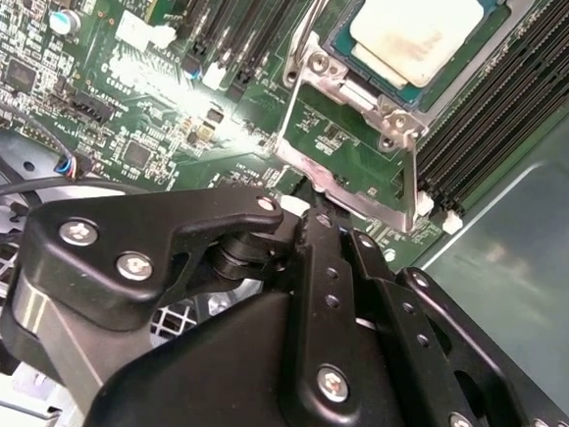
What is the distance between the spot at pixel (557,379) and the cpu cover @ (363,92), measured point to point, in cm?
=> 13.3 cm
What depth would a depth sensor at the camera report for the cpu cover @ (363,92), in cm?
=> 17.2 cm
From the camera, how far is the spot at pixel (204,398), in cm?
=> 5.7 cm
